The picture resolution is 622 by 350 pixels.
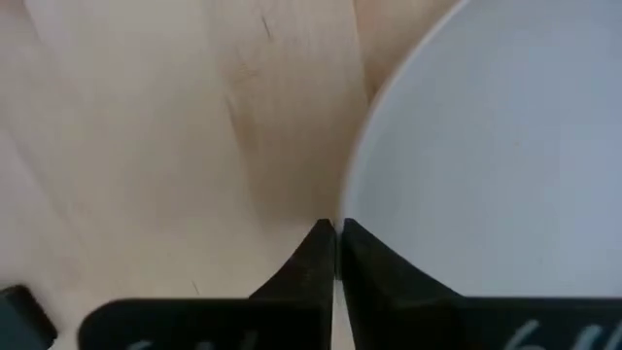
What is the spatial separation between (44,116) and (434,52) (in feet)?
0.459

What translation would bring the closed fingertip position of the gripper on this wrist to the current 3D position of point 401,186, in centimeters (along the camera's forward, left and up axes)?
(1.6, -2.6, 1.5)

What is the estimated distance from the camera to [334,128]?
4.69 inches

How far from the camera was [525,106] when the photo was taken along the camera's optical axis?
0.410ft

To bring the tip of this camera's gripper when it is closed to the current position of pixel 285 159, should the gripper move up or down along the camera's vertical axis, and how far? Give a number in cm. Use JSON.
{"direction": "up", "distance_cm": 2.5}

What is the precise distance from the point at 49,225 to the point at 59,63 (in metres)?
0.062

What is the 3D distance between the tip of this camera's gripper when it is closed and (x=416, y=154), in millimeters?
44

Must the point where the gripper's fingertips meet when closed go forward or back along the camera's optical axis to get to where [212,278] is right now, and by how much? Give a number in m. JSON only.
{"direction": "forward", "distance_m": 0.029}

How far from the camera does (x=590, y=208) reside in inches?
5.65

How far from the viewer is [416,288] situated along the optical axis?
2.41 inches

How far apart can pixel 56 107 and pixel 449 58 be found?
14.1 centimetres

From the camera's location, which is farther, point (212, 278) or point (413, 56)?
point (212, 278)

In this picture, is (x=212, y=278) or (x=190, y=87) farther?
(x=212, y=278)

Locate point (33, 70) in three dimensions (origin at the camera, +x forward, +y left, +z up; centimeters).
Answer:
(10.4, 9.2, 3.5)

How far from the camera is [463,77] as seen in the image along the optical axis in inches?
4.62

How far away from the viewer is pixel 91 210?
12.2cm

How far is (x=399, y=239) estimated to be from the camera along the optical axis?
0.415 feet

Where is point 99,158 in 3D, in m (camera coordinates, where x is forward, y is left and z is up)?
(0.116, 0.078, 0.006)

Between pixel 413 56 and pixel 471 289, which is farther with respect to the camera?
pixel 471 289

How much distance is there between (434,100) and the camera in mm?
118

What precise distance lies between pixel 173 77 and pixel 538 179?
15.4cm

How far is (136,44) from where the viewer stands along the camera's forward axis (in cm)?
10.5

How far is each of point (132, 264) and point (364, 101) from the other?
0.383 ft

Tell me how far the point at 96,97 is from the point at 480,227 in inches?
6.32

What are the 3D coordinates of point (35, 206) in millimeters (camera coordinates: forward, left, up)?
(119, 105, -12)
